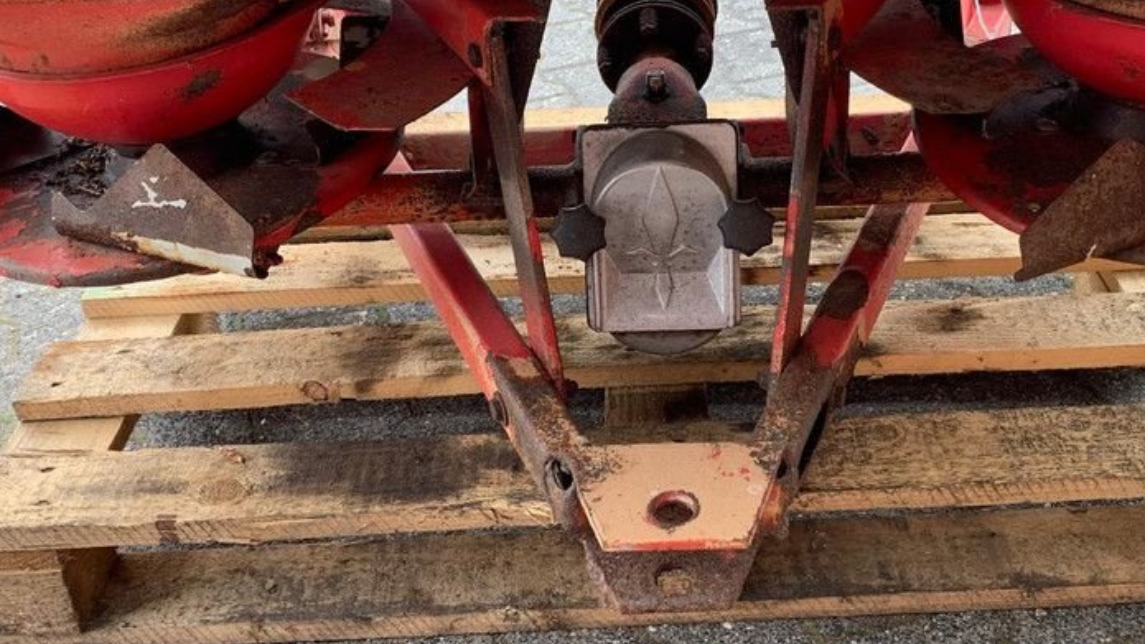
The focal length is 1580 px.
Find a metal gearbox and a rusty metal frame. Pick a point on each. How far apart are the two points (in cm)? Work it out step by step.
Metal gearbox: pixel (661, 233), depth ~ 141.0 cm
Rusty metal frame: pixel (536, 363), depth ~ 138.6 cm
Gap across the image ~ 15.8 cm
Depth gap = 141.0 - 138.6 = 2.4 cm
Total distance = sqrt(gap across the image**2 + depth gap**2) = sqrt(15.8**2 + 2.4**2) = 16.0 cm
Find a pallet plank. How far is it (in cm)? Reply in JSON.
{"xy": [514, 501], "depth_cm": 138.5}
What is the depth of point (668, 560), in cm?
123.3
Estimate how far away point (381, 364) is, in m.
1.662
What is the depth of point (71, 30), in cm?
115.6
